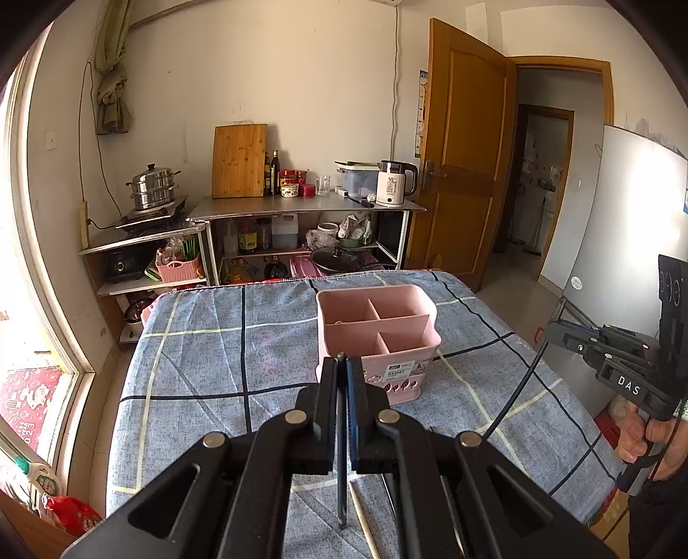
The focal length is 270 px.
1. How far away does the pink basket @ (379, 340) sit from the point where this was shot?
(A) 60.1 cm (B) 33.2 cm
(B) 33.2 cm
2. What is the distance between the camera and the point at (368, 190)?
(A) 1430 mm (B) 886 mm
(A) 1430 mm
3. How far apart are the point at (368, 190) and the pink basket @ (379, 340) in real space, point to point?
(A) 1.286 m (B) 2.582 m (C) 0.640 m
(A) 1.286 m
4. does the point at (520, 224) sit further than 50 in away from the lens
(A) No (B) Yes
(B) Yes
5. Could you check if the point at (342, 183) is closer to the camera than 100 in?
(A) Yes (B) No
(A) Yes
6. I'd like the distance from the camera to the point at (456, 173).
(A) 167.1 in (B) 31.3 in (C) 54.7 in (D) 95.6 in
(C) 54.7 in
